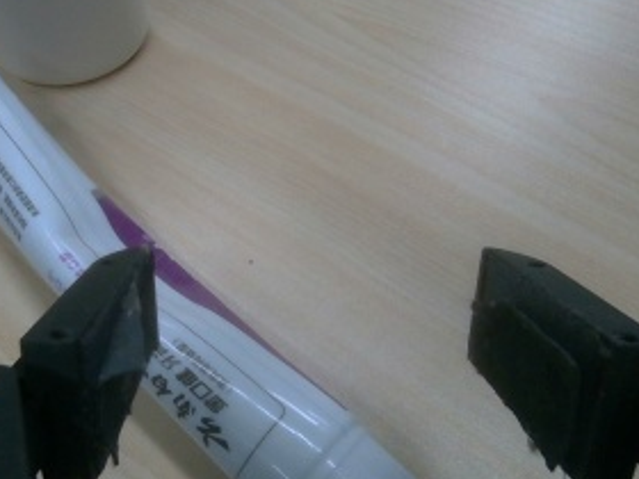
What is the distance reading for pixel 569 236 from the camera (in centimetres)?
17.8

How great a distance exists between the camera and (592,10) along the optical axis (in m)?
0.253

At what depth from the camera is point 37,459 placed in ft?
0.206

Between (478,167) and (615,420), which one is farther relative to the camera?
(478,167)

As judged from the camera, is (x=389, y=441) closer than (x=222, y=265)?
Yes

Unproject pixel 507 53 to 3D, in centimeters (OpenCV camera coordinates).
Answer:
(8.3, -8.3, 23.2)

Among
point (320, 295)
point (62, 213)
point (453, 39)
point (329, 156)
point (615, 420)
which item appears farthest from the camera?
point (453, 39)

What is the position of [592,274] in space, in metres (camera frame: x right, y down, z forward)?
(0.088, 0.012, 0.170)

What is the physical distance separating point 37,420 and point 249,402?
2.05 inches

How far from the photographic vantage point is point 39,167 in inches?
5.58

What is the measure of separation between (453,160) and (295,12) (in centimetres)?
11.2

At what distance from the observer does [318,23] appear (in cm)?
23.8

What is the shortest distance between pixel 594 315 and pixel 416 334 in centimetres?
8.4

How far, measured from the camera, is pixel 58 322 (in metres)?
0.065

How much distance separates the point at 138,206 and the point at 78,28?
0.073 metres

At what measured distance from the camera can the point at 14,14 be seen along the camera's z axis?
0.555 ft

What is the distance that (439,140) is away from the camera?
19.9 cm

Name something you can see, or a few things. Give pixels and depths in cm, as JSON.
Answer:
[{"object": "toothpaste", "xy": [71, 256], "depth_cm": 12.5}]
